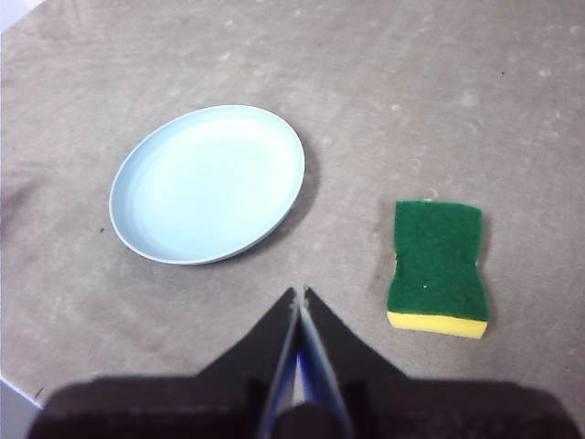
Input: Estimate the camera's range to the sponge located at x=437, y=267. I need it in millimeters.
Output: 310
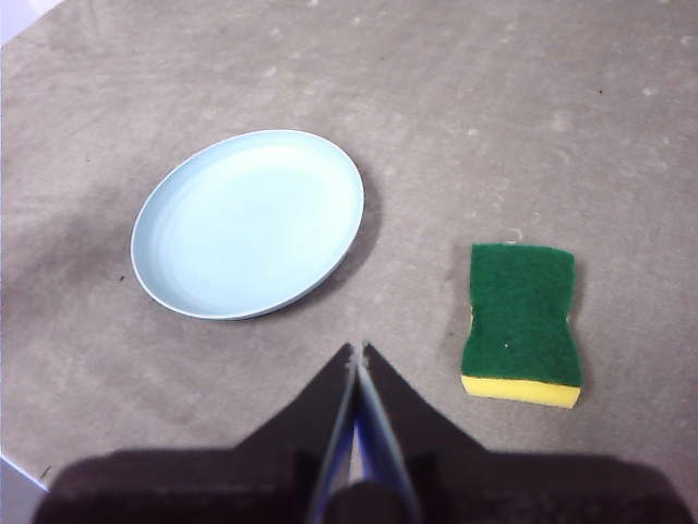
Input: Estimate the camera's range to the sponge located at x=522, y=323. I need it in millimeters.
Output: 310
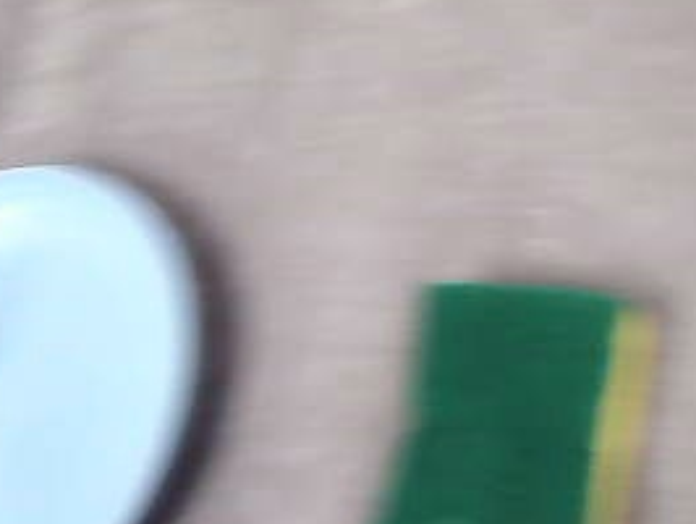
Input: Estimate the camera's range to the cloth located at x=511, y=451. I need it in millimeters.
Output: 353
